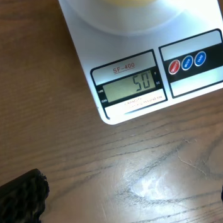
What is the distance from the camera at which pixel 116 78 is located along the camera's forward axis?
0.683ft

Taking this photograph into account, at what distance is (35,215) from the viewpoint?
3.84 inches

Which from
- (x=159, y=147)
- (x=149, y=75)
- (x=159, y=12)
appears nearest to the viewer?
(x=159, y=12)

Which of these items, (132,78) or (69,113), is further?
(69,113)

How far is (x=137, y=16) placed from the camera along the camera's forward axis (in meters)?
0.186

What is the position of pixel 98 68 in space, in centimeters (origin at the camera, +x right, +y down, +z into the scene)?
(-1.2, -4.2, 20.7)

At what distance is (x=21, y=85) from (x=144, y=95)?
0.436 feet

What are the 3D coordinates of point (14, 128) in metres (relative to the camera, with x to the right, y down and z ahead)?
(-0.106, 0.019, 0.239)

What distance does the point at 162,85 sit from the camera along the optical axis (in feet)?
0.685

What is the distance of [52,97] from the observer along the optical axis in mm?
234

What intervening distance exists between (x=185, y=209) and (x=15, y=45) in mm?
269

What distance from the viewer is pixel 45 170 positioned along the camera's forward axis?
24.1cm

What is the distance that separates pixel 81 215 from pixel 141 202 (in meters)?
0.072

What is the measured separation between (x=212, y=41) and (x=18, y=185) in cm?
20.8

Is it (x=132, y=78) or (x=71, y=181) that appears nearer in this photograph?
(x=132, y=78)

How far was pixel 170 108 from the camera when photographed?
0.747 feet

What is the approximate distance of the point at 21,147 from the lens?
0.240 m
